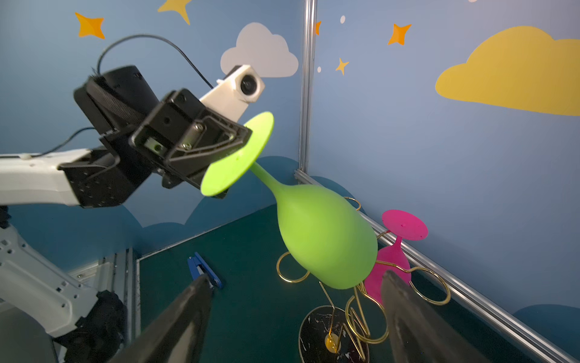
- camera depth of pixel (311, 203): 183 millimeters
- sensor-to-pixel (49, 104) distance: 491 millimeters
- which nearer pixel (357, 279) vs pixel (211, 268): pixel (357, 279)
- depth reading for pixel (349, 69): 690 millimeters
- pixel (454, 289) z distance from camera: 522 millimeters
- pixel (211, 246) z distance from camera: 713 millimeters
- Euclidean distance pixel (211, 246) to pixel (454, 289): 725 millimeters
